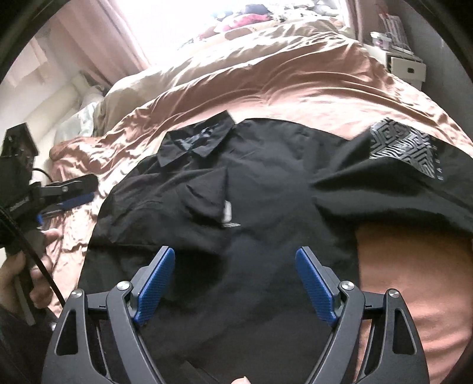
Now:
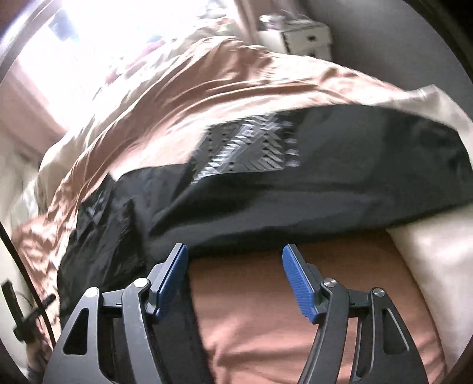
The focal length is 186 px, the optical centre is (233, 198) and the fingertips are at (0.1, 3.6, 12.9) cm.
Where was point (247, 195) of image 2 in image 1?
[415, 186]
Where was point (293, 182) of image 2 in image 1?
[440, 190]
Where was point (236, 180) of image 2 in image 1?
[411, 171]
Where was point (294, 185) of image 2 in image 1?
[440, 192]
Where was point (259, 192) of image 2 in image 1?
[421, 187]
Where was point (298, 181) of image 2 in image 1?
[442, 190]
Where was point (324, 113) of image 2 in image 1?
[454, 151]
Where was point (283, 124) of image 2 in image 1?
[432, 146]
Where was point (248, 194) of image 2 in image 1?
[415, 185]
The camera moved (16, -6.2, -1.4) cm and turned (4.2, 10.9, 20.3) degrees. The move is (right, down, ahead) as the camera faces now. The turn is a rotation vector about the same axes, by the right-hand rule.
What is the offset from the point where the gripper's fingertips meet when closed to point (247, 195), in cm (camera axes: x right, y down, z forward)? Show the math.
In image 1: (415, 186)
Lens distortion: too large to triangulate
Depth by eye ≈ 17.7 cm
Right of the camera = (x - centre x) × depth / focal length = (247 - 233) × 17.7 / 186 = 1.3 cm
Down from the camera = (y - centre y) × depth / focal length = (195 - 198) × 17.7 / 186 = -0.3 cm
From the fingertips = (right, down, depth) - fingertips = (1.3, -0.3, 17.7) - (0.1, 3.6, 12.9) = (1.2, -3.9, 4.8) cm
Would the fingertips close on that exact spot? no
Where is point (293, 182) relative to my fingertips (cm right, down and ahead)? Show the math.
In image 1: (440, 190)
Lens distortion: too large to triangulate
Depth by eye ≈ 16.1 cm
Right of the camera ≈ 5.4 cm
Down from the camera ≈ -1.5 cm
From the fingertips = (right, down, depth) - fingertips = (5.4, -1.5, 16.1) - (0.1, 3.6, 12.9) = (5.3, -5.1, 3.2) cm
Would the fingertips close on that exact spot? no
